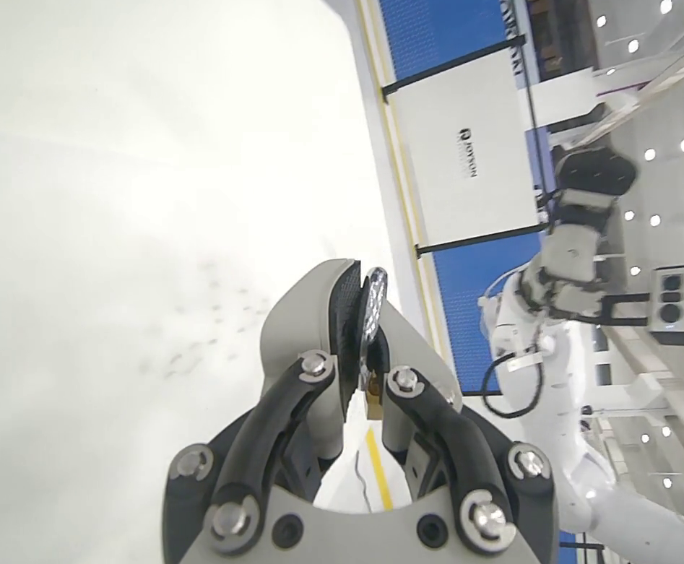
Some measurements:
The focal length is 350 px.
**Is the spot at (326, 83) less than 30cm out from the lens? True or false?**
false

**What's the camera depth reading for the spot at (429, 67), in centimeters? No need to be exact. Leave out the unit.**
267

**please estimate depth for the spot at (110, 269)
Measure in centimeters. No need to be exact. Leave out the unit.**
20

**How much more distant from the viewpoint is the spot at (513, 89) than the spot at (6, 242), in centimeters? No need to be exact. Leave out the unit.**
230

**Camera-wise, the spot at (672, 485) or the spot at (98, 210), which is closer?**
spot at (98, 210)

